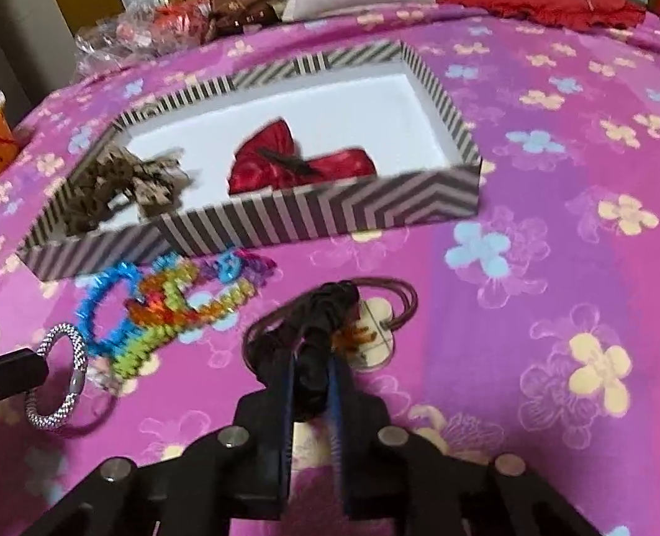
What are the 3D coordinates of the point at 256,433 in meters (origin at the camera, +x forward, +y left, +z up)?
(0.081, 0.016, -0.038)

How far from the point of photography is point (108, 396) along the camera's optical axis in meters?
0.168

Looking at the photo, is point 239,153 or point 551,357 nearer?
point 551,357

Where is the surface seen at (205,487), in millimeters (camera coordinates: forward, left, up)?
(61, 23, -42)

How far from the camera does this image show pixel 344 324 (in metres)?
0.165

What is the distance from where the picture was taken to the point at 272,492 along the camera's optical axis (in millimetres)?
66

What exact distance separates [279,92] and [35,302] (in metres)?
0.302

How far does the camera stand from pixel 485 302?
0.543ft

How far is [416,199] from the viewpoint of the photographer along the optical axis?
190 mm

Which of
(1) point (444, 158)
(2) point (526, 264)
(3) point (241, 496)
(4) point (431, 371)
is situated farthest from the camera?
(1) point (444, 158)

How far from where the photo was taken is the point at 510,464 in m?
0.066

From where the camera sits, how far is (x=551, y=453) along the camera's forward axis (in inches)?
4.49

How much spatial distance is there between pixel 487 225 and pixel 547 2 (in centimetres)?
54.3

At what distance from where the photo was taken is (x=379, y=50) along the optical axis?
324 millimetres

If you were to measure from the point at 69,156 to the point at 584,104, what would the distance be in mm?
615

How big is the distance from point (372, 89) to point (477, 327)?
0.259 metres

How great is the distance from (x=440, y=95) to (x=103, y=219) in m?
0.282

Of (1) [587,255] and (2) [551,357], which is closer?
(2) [551,357]

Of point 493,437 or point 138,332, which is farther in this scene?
point 138,332

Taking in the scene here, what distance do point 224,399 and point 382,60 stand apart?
0.330 m

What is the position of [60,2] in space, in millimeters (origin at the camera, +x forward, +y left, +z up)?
(943, 1054, 1073)

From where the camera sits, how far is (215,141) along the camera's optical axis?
12.66 inches

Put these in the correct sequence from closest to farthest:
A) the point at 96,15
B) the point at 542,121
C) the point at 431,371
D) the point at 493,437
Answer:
1. the point at 493,437
2. the point at 431,371
3. the point at 542,121
4. the point at 96,15
